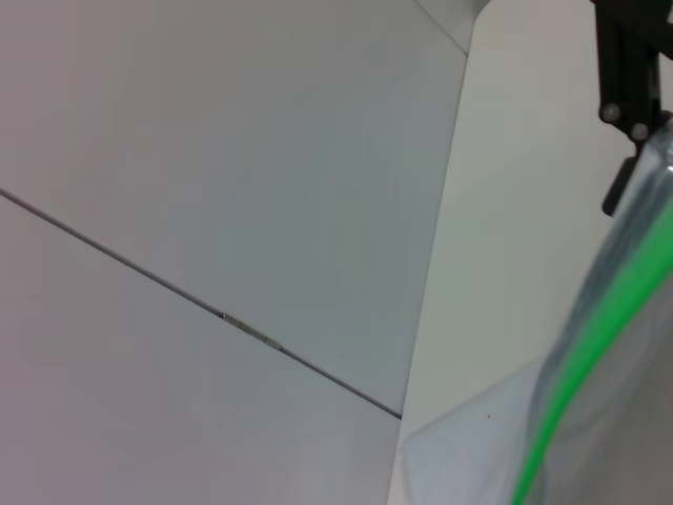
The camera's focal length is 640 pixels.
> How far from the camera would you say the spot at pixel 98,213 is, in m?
0.352 m
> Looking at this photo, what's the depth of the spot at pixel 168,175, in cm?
38.8 cm
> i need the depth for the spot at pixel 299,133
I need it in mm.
473 mm
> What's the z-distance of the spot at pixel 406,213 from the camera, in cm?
53.6 cm
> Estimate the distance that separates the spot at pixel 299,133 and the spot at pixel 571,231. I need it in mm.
203 mm
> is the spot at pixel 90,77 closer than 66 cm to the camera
yes
